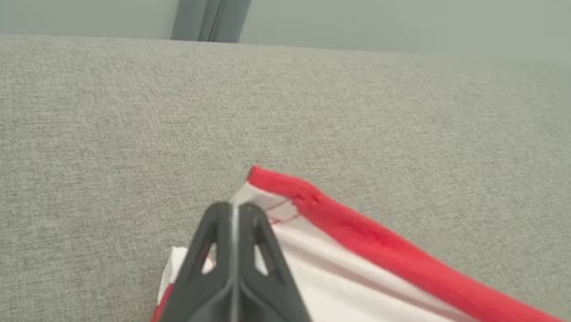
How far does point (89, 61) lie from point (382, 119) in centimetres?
19.2

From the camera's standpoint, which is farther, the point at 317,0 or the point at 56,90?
the point at 317,0

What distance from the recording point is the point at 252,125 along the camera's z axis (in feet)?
0.843

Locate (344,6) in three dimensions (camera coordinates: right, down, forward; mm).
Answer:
(96, -254, 769)

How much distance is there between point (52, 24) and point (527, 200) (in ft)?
1.906

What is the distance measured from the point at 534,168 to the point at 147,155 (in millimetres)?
278

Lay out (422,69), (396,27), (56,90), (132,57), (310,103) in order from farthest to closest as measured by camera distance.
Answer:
1. (396,27)
2. (422,69)
3. (310,103)
4. (132,57)
5. (56,90)

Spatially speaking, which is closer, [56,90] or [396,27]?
[56,90]

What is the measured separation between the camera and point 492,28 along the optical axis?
0.955 metres

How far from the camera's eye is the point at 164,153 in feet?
0.707

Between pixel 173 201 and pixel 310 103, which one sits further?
pixel 310 103

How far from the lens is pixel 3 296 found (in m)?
0.140

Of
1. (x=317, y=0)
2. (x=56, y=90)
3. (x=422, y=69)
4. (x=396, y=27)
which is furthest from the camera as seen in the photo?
(x=396, y=27)

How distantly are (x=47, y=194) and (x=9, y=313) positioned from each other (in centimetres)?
5.4

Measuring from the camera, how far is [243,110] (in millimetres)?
265

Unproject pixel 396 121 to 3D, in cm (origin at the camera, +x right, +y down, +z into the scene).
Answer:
(7.5, -2.6, 31.7)

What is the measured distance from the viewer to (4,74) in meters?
0.214

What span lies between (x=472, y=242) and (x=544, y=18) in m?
0.909

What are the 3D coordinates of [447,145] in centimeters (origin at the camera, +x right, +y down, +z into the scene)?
(10.8, -1.0, 31.8)

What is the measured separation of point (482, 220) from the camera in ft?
0.902

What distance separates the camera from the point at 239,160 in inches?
9.16

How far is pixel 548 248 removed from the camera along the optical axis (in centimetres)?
28.3

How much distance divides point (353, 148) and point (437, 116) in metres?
0.100
